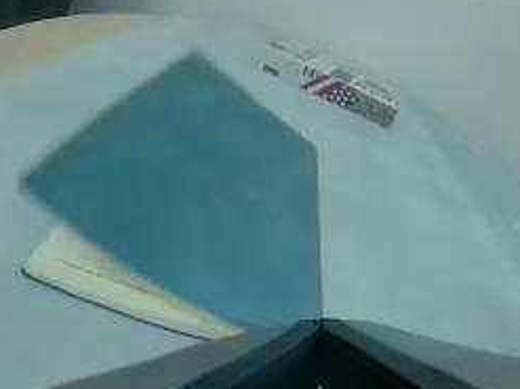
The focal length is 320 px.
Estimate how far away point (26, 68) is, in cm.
25.8
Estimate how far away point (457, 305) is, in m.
0.230
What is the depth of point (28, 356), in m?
0.098
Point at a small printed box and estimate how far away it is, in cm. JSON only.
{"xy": [306, 68], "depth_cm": 49.0}
